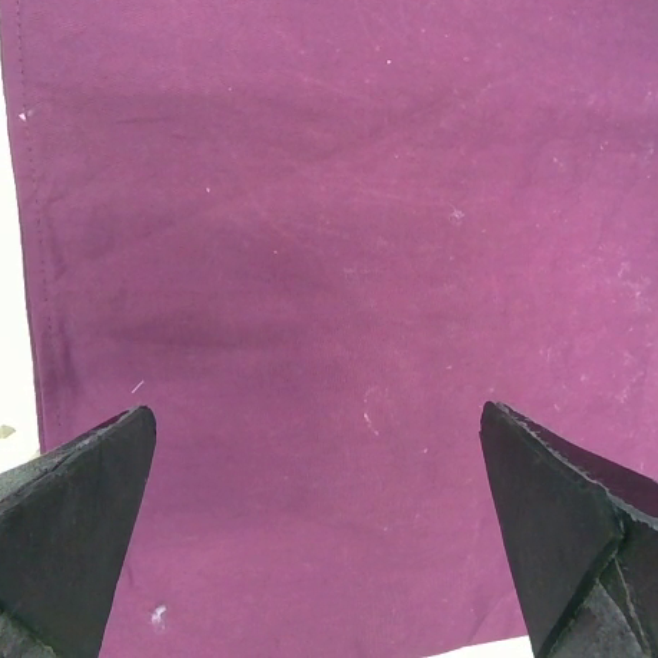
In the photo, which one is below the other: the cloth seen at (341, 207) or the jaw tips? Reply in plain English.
The jaw tips appear below the cloth seen at (341, 207) in the photo.
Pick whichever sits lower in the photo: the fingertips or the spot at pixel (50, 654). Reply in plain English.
In the photo, the spot at pixel (50, 654) appears lower than the fingertips.
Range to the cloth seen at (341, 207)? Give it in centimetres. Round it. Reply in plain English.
It's 22 cm away.
